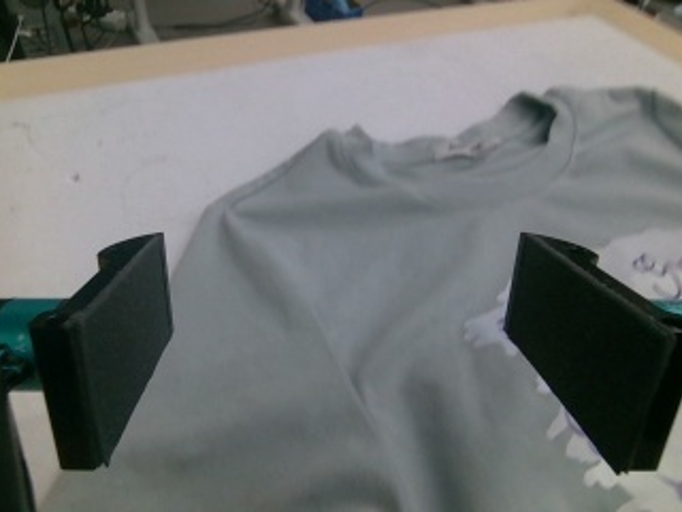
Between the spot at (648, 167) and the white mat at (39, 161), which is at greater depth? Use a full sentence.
Of the spot at (648, 167) and the white mat at (39, 161), the one sitting further away is the spot at (648, 167).
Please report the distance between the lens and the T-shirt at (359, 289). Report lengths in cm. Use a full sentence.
The photo places the T-shirt at (359, 289) at a depth of 23.8 centimetres.
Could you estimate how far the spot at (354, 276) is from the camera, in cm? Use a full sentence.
In camera coordinates, the spot at (354, 276) has a depth of 24.2 centimetres.
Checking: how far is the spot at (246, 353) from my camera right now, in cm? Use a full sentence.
Along the camera's viewing axis, the spot at (246, 353) is 20.6 centimetres out.
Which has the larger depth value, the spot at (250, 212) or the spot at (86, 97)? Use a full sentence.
Between the spot at (250, 212) and the spot at (86, 97), the object deeper in the scene is the spot at (86, 97).
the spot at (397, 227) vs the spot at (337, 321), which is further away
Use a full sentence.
Of the spot at (397, 227) and the spot at (337, 321), the one sitting further away is the spot at (397, 227).
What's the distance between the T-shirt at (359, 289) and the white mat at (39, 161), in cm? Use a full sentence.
The Euclidean distance from the T-shirt at (359, 289) to the white mat at (39, 161) measures 20.6 centimetres.
